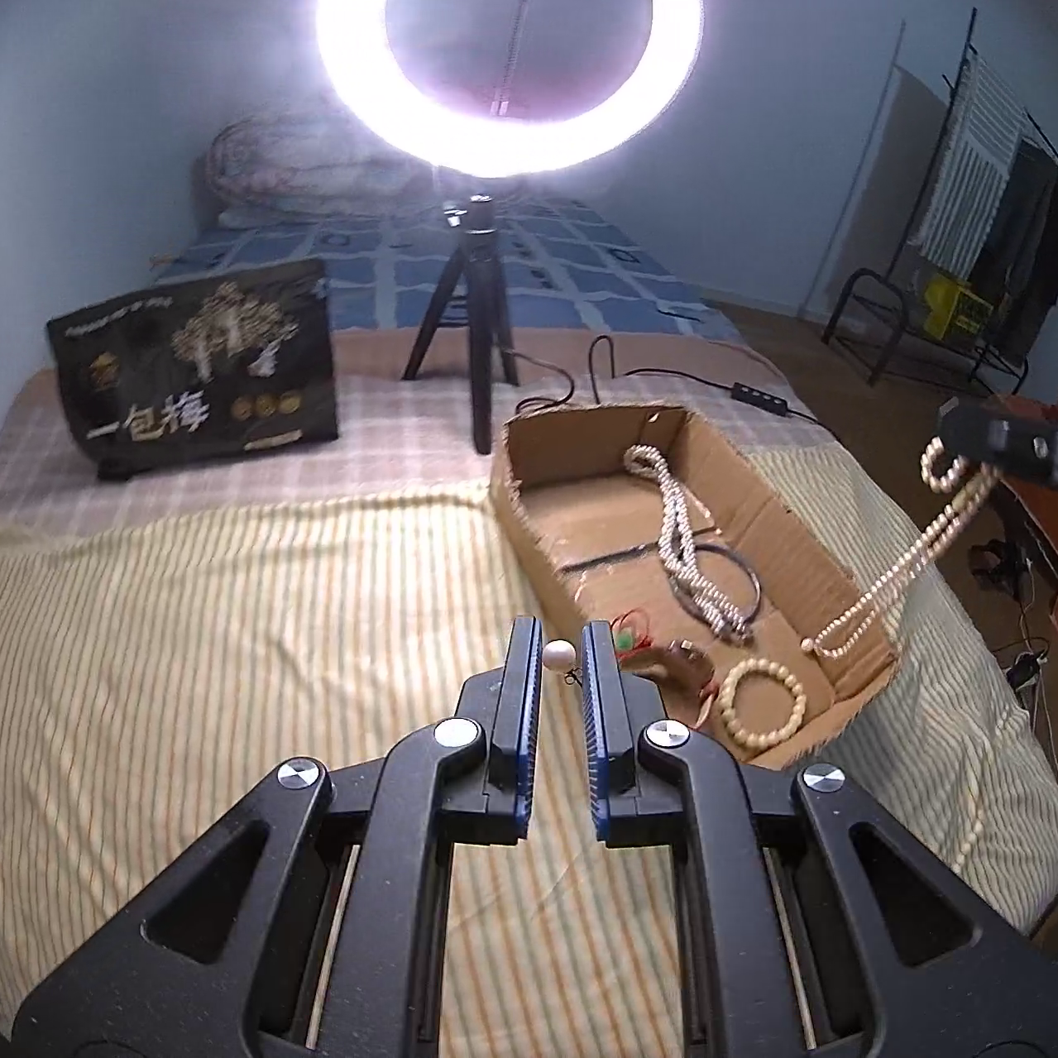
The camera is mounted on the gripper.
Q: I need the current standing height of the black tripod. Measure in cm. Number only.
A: 16.8
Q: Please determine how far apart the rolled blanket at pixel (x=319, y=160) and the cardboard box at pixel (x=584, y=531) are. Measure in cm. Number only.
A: 97.5
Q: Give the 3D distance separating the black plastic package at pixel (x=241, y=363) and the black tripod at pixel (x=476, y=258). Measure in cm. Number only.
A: 19.4
